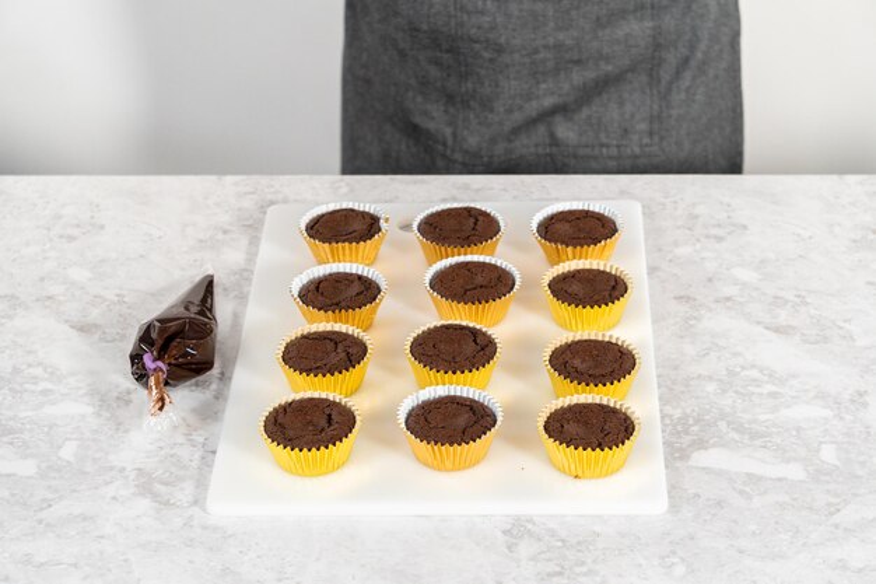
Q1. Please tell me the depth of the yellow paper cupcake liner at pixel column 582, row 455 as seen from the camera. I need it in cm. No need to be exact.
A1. 147 cm.

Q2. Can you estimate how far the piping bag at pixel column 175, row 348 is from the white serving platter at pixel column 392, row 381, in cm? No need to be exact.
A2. 16 cm.

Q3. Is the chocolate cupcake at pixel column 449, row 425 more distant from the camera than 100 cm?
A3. Yes.

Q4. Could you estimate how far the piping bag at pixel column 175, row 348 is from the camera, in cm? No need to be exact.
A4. 158 cm.

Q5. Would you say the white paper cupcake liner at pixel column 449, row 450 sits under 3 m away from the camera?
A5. Yes.

